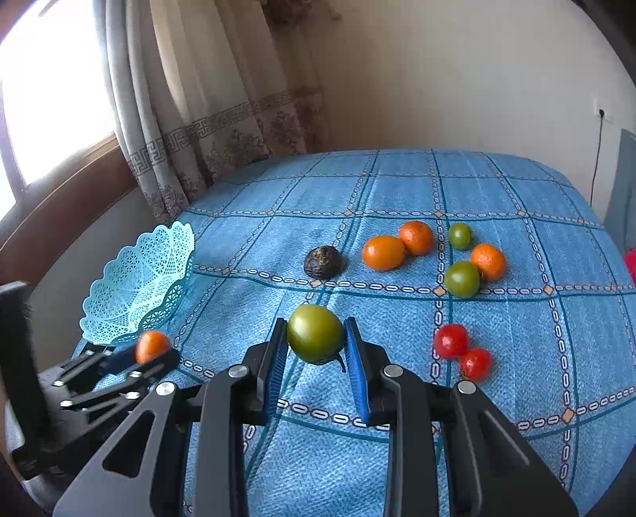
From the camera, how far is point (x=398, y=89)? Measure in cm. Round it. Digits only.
84
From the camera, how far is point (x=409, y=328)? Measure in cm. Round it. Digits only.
19
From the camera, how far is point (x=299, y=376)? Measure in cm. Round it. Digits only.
18
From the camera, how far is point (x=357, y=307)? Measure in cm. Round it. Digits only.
22
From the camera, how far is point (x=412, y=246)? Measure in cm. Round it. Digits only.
23
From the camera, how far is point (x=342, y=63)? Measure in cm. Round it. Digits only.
83
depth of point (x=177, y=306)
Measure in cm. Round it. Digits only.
25
